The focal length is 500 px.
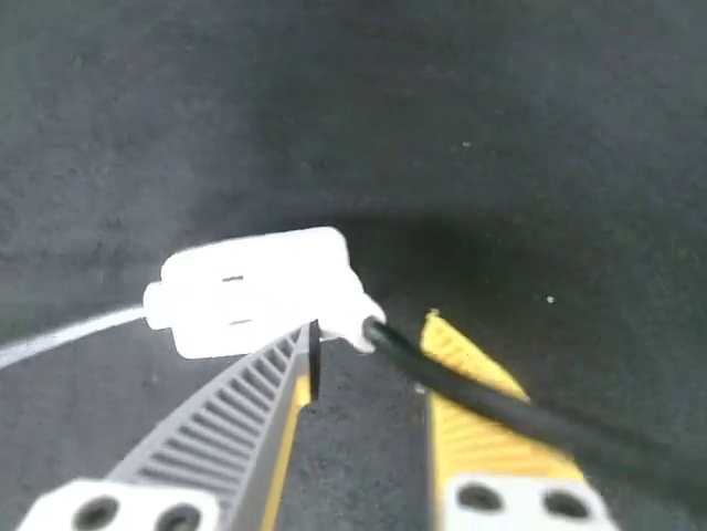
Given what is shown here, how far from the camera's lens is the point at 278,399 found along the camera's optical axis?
0.327 ft

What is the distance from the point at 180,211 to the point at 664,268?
14.7 cm

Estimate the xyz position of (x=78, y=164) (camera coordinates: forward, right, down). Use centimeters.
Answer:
(15.8, -8.2, -3.0)

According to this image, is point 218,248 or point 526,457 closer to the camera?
point 526,457

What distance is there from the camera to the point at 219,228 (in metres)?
0.158

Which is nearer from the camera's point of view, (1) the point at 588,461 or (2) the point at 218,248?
(1) the point at 588,461

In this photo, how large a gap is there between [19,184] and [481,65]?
0.147 metres

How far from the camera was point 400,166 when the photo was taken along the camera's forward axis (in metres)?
0.149

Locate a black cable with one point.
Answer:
(497,404)

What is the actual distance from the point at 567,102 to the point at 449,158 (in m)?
0.036

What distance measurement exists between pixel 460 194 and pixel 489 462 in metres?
0.085

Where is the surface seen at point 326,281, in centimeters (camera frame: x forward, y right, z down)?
(13.3, -0.4, 0.6)

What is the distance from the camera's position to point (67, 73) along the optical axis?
0.153 meters

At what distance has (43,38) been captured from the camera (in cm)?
15.2

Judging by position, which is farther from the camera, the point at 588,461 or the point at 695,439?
the point at 695,439

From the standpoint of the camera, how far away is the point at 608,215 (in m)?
0.147

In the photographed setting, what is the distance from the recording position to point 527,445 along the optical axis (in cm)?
8.8

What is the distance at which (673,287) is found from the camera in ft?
0.487

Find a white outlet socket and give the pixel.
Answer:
(255, 292)
